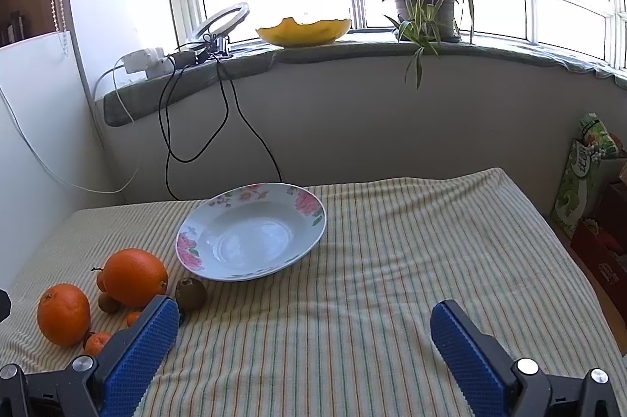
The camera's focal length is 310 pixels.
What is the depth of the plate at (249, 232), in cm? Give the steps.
Physical size ≈ 17.6 cm
Edges: (178, 256), (324, 207)
Apparent size = √((324 − 178)² + (256 − 207)²) = 154 px
Depth = focal length × physical size ÷ apparent size = 310 × 17.6 ÷ 154 = 35.4 cm
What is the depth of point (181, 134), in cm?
60.2
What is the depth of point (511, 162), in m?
0.592
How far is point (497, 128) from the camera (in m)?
0.551
